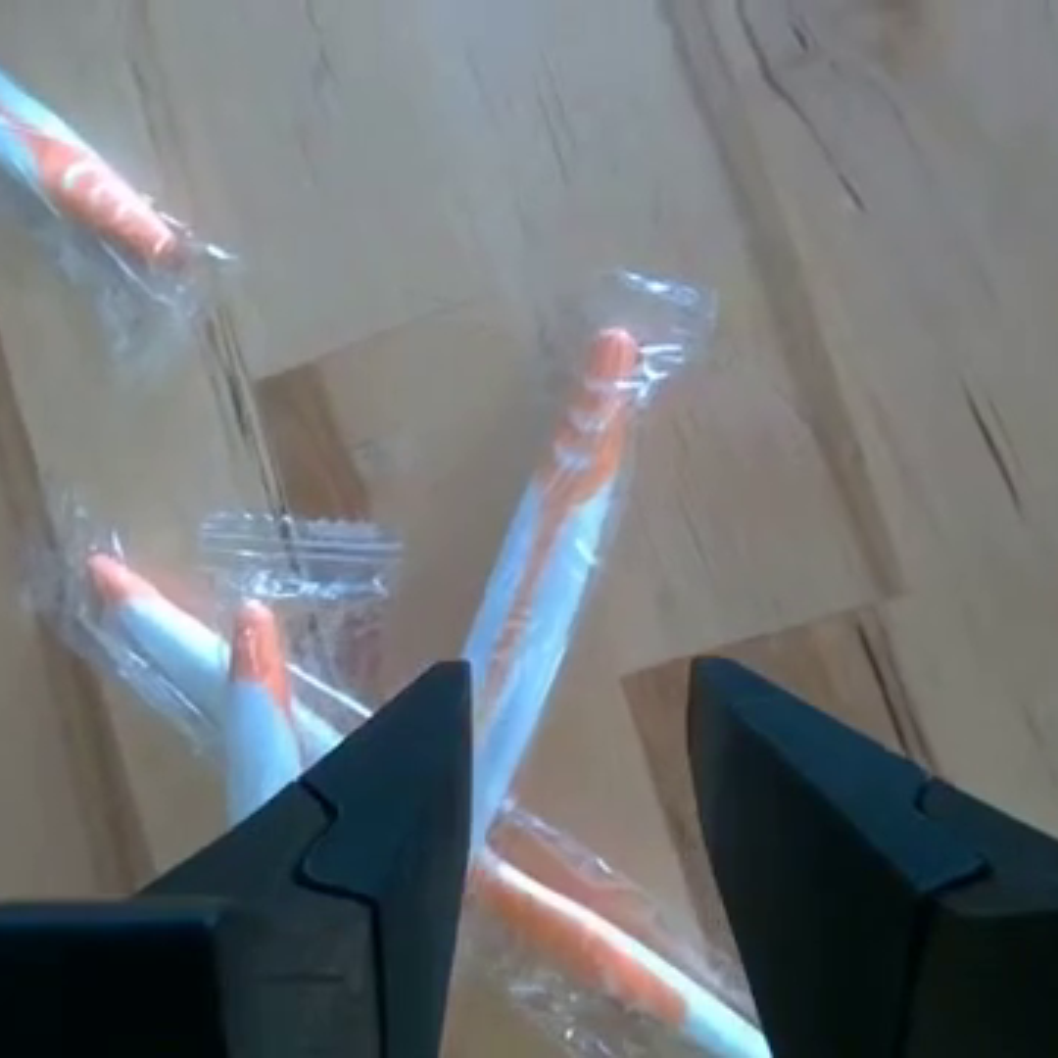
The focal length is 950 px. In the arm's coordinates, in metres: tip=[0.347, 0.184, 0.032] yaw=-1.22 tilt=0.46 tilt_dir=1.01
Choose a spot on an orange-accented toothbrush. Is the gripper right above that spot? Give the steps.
Orange-accented toothbrush: pixel (548, 574)
Where the gripper would land: (644, 649)
Offset right in the image ≈ -0.015 m
Offset up in the image ≈ 0.011 m
Image right, in the arm's axes = (cos(yaw), sin(yaw)) = (cos(-1.22), sin(-1.22)) = (0.344, -0.939)
Image up, in the arm's axes = (-sin(yaw), cos(yaw)) = (0.939, 0.344)
Move = offset right × image right + offset up × image up = -0.015 × (0.344, -0.939) + 0.011 × (0.939, 0.344) = (0.005, 0.018) m
Goal = tip + move = (0.347, 0.184) + (0.005, 0.018) = (0.352, 0.202) m
Length of the move = √(0.005² + 0.018²) = 0.019 m
Lined up (within 0.02 m)? 0.019 < 0.02, so yes
